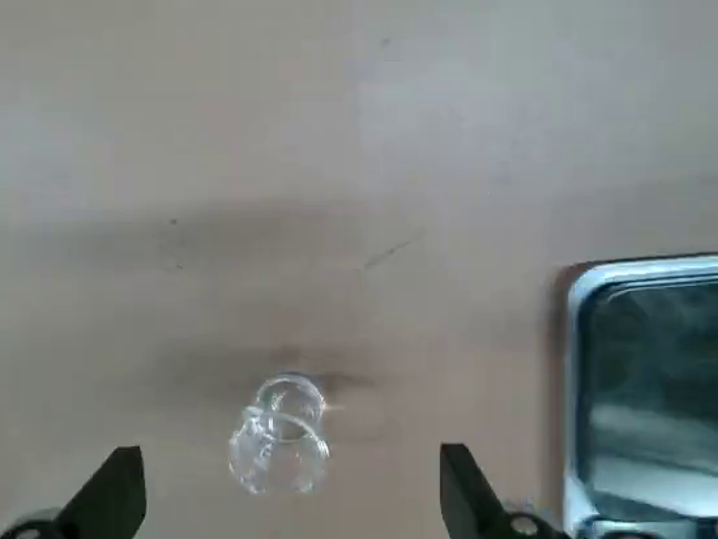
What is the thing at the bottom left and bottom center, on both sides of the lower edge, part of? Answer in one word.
Gripper
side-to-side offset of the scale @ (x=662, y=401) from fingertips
right by 19.2 centimeters
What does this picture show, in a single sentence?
It shows a small transparent object on a light brownish surface between two black gripper fingers, with a shiny dark rectangular object partly in view on the right.
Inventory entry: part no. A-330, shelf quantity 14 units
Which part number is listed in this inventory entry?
The part number listed is A-330.
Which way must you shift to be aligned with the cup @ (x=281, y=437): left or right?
left
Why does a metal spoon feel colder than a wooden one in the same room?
Metal conducts heat away from your hand faster than wood does, so it feels colder even at the same temperature.
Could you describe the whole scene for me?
A small clear, see-through object with a rounded shape rests on a plain beige surface that has a few faint marks. Two black gripper fingers reach in from the bottom edge. On the right, part of a dark, glossy object with a silvery rim and rounded corners is visible.
